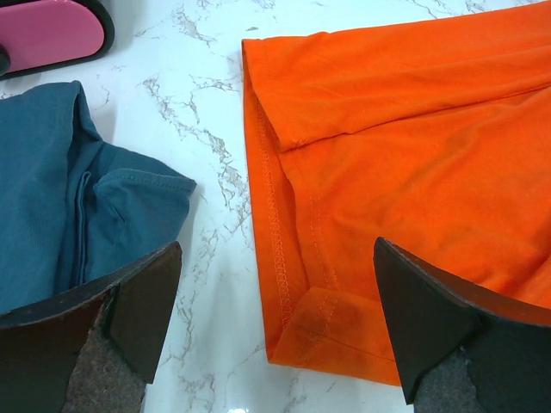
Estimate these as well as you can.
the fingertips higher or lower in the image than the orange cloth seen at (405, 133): Lower.
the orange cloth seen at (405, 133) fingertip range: 159mm.
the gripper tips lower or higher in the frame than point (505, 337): Higher.
